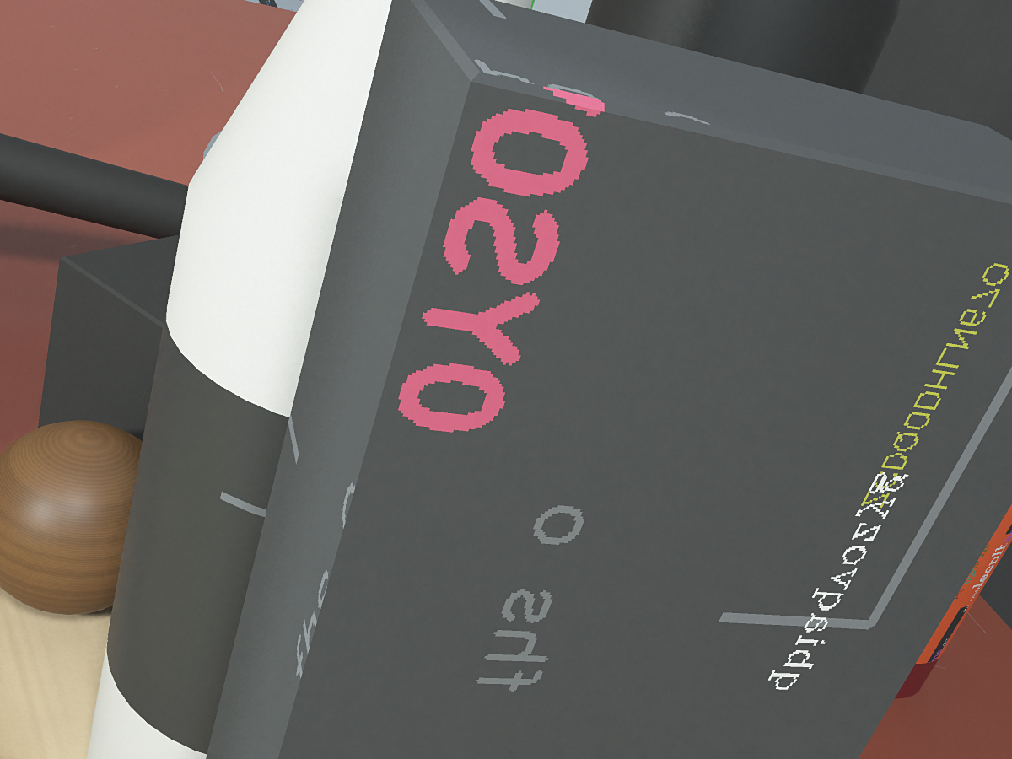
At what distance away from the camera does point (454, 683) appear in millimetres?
139

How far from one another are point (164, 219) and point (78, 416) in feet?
0.390

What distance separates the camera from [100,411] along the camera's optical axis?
316 mm

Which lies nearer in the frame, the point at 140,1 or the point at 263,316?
the point at 263,316

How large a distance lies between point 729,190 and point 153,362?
218 millimetres

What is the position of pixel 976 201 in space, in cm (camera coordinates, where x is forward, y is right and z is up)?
(12.1, 4.9, 1.8)

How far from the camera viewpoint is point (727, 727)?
0.515 feet

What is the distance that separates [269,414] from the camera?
0.600 feet

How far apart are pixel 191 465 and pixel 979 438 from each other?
121 mm

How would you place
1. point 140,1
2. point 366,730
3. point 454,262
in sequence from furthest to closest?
point 140,1 > point 366,730 > point 454,262

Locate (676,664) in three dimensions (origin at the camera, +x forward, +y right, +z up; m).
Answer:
(0.147, 0.022, -0.036)

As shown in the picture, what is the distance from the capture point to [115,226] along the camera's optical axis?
41.7 cm

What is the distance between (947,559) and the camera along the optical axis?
0.493ft

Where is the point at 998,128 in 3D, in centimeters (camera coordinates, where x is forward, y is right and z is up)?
(77.0, 32.4, 16.5)

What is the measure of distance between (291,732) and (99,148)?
479 millimetres

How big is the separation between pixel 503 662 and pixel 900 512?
5.2 centimetres

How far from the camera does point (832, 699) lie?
16.0 cm

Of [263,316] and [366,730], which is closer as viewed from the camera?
[366,730]

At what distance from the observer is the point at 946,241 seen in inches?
4.84

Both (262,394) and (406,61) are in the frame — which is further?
(262,394)

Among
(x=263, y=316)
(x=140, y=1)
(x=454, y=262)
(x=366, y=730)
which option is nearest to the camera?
(x=454, y=262)

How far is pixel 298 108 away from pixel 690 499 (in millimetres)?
84

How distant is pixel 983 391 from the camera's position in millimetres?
136
